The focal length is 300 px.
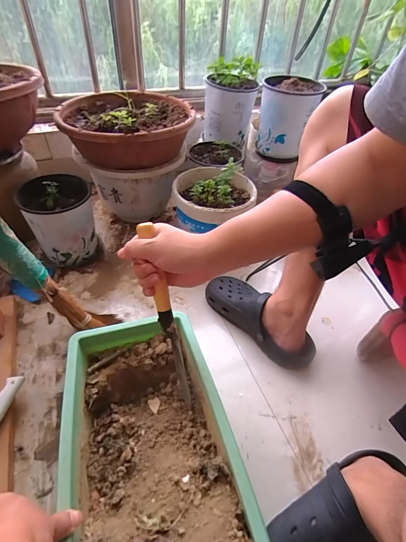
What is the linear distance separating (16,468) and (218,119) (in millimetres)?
905

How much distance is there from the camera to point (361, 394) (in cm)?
56.5

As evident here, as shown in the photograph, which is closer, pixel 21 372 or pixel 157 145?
pixel 21 372

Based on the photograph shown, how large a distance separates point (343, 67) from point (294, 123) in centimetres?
59.3

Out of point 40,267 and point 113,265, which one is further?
point 113,265

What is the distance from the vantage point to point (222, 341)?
2.104 feet

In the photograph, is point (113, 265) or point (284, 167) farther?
point (284, 167)

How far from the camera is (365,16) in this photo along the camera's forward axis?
3.282 ft

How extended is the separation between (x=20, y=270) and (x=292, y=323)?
18.37 inches

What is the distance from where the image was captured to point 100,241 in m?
0.830

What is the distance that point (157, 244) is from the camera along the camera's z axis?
35.4 centimetres

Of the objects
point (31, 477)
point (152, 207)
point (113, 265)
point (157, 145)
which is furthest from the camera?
point (152, 207)

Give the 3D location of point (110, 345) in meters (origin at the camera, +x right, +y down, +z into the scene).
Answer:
(-0.152, 0.121, 0.487)

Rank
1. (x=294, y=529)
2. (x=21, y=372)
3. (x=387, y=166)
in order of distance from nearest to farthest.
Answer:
(x=387, y=166) → (x=294, y=529) → (x=21, y=372)

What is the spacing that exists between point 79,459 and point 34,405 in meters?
0.198

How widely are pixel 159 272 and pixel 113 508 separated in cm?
29.7

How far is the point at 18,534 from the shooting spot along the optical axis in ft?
0.705

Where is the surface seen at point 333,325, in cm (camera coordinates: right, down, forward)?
(29.4, 12.3, 67.4)

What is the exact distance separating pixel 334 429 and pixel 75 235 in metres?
0.661

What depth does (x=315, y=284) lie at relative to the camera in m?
0.550

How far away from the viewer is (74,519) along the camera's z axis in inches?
12.18

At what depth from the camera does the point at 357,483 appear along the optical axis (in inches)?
14.97

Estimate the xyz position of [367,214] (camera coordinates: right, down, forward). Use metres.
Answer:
(0.196, -0.067, 0.355)
